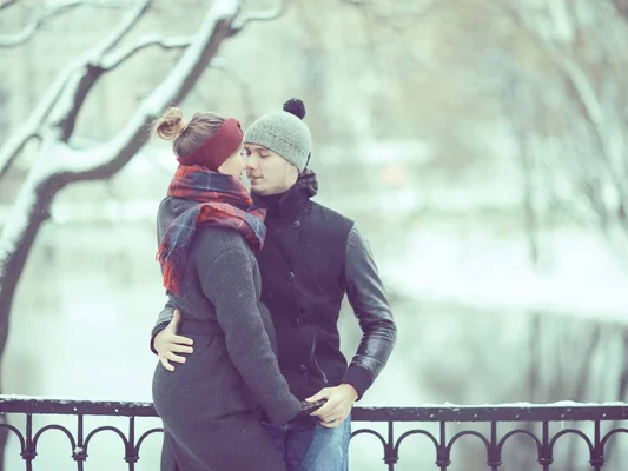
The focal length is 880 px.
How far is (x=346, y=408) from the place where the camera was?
2601 mm

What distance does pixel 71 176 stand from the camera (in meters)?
5.17

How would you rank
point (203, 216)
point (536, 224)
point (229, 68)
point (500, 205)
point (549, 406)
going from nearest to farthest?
point (203, 216)
point (549, 406)
point (229, 68)
point (536, 224)
point (500, 205)

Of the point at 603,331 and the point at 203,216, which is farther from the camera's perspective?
the point at 603,331

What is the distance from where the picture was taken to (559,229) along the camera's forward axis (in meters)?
38.0

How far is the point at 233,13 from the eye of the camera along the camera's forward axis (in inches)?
195

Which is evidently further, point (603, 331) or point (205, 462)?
point (603, 331)

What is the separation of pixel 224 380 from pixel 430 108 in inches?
1405

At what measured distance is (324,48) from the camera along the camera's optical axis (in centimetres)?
2020

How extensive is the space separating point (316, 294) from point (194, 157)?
0.56 meters

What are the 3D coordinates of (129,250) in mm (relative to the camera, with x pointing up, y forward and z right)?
(-697, 41535, -8752)

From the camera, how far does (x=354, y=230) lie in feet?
8.94

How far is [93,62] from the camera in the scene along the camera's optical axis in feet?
17.3

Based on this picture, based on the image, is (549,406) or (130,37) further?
(130,37)

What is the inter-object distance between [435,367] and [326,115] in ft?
48.6

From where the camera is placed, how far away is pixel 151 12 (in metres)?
7.16

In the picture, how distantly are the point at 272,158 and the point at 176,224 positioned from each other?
39 cm

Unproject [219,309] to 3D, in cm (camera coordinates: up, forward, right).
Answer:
(-20, 238, -26)

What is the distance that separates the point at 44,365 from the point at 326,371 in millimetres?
19085

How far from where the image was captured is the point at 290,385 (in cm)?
264

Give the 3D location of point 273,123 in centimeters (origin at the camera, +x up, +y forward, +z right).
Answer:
(34, 264, -12)

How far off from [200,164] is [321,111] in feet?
94.1

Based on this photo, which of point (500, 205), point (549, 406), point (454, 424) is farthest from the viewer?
point (500, 205)
